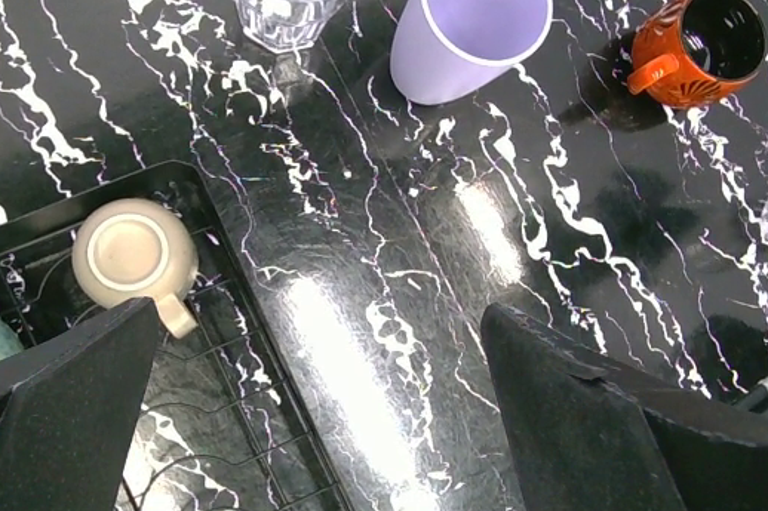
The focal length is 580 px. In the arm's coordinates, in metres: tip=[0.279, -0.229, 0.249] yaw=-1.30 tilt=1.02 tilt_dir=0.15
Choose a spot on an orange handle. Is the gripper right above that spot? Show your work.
Orange handle: at (666, 64)
Going straight down, the gripper lands at: (254, 317)
Error right in the picture ≈ 0.273 m
Error up in the picture ≈ 0.175 m
Picture right, in the arm's axes = (cos(yaw), sin(yaw)) = (cos(-1.30), sin(-1.30)) = (0.267, -0.964)
Picture up, in the arm's axes = (-sin(yaw), cos(yaw)) = (0.964, 0.267)
Move = error right * picture right + error up * picture up = 0.273 * (0.267, -0.964) + 0.175 * (0.964, 0.267) = (0.242, -0.216) m
Goal = tip + move = (0.279, -0.229) + (0.242, -0.216) = (0.521, -0.445) m
Distance to move = sqrt(0.242^2 + (-0.216)^2) = 0.324 m
Lined up (within 0.02 m)? 0.324 >= 0.02, so no
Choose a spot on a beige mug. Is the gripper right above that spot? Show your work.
Beige mug: at (135, 249)
Going straight down, the gripper lands at: (254, 317)
Error right in the picture ≈ -0.067 m
Error up in the picture ≈ 0.034 m
Picture right, in the arm's axes = (cos(yaw), sin(yaw)) = (cos(-1.30), sin(-1.30)) = (0.267, -0.964)
Picture up, in the arm's axes = (-sin(yaw), cos(yaw)) = (0.964, 0.267)
Move = error right * picture right + error up * picture up = -0.067 * (0.267, -0.964) + 0.034 * (0.964, 0.267) = (0.015, 0.074) m
Goal = tip + move = (0.279, -0.229) + (0.015, 0.074) = (0.294, -0.155) m
Distance to move = sqrt(0.015^2 + 0.074^2) = 0.076 m
Lined up (within 0.02 m)? 0.076 >= 0.02, so no
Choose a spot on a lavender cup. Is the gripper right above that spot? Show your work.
Lavender cup: at (478, 12)
Going straight down, the gripper lands at: (254, 317)
Error right in the picture ≈ 0.132 m
Error up in the picture ≈ 0.195 m
Picture right, in the arm's axes = (cos(yaw), sin(yaw)) = (cos(-1.30), sin(-1.30)) = (0.267, -0.964)
Picture up, in the arm's axes = (-sin(yaw), cos(yaw)) = (0.964, 0.267)
Move = error right * picture right + error up * picture up = 0.132 * (0.267, -0.964) + 0.195 * (0.964, 0.267) = (0.223, -0.075) m
Goal = tip + move = (0.279, -0.229) + (0.223, -0.075) = (0.502, -0.304) m
Distance to move = sqrt(0.223^2 + (-0.075)^2) = 0.235 m
Lined up (within 0.02 m)? 0.235 >= 0.02, so no
